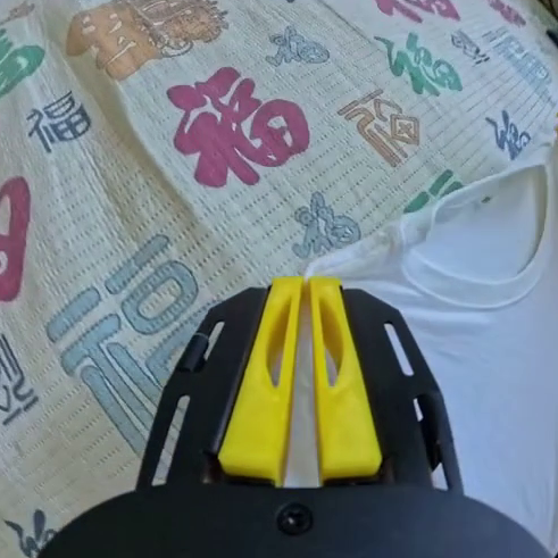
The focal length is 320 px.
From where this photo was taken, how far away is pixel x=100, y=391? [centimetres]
22.4cm
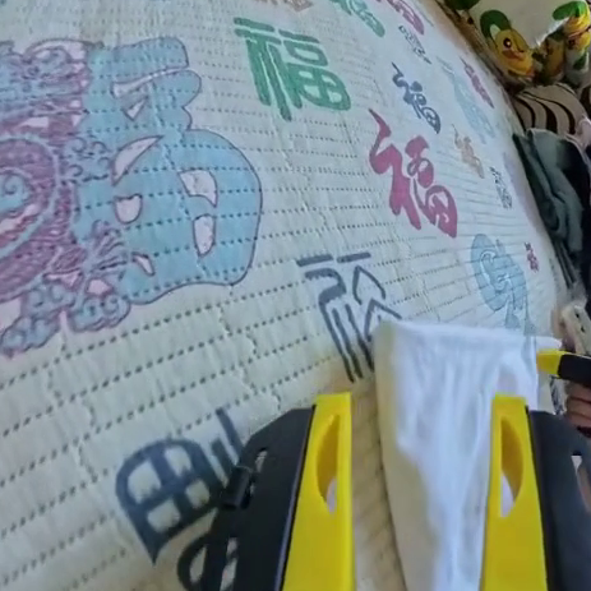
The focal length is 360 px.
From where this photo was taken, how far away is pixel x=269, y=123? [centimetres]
22.3cm
